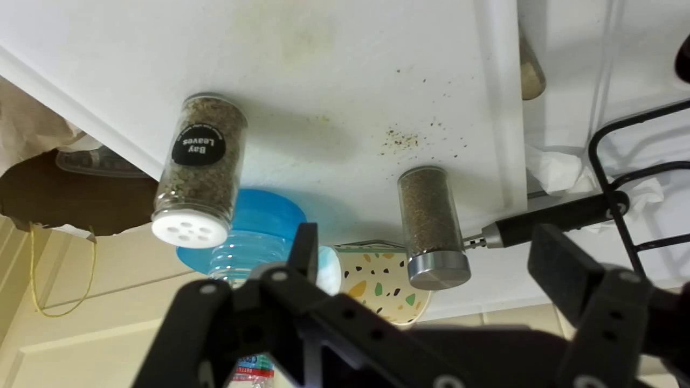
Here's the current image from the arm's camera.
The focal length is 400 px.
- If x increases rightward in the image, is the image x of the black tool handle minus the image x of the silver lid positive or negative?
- Positive
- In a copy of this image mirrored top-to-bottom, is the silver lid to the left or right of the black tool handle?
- Left
